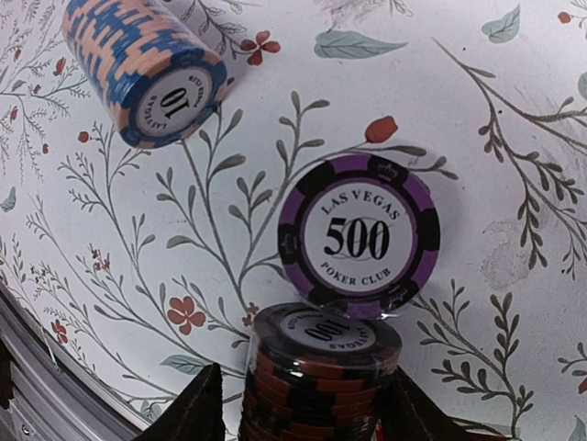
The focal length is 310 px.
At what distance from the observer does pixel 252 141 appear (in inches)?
4.09

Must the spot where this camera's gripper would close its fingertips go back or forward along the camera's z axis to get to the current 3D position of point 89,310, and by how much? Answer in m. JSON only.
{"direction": "forward", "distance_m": 0.029}

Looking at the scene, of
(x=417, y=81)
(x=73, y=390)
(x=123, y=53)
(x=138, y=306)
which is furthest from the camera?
(x=73, y=390)

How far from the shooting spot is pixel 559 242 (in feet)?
0.264

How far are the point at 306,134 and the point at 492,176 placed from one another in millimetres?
63

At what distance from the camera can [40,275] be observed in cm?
13.2

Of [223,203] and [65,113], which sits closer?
[223,203]

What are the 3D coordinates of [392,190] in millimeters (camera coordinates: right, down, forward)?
(23, -6, 71)

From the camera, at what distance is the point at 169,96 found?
0.084m

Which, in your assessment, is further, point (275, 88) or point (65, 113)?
point (65, 113)

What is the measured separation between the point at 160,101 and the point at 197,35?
0.048m

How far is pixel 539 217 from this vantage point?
0.082 meters

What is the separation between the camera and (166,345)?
4.43 inches

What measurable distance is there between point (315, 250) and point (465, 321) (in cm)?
5.9

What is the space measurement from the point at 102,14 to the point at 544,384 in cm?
20.4

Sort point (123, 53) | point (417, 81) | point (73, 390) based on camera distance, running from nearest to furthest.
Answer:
1. point (123, 53)
2. point (417, 81)
3. point (73, 390)

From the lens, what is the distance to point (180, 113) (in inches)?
3.71

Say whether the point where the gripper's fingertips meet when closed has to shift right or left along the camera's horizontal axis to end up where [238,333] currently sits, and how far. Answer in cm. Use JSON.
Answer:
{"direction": "left", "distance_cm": 2.1}

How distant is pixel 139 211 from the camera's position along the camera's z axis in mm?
114

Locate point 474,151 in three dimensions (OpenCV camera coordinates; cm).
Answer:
(5.8, -2.2, 8.8)

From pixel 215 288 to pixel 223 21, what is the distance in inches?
4.10

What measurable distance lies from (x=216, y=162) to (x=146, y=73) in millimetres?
43

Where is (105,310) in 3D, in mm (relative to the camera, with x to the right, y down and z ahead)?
(-86, 42, 120)

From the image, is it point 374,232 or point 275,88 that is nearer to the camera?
point 374,232

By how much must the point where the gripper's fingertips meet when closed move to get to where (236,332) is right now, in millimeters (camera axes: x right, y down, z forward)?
(-22, -12, 12)

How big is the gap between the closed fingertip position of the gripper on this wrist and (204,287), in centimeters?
4.6

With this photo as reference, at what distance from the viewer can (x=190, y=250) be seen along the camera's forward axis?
10.9 cm
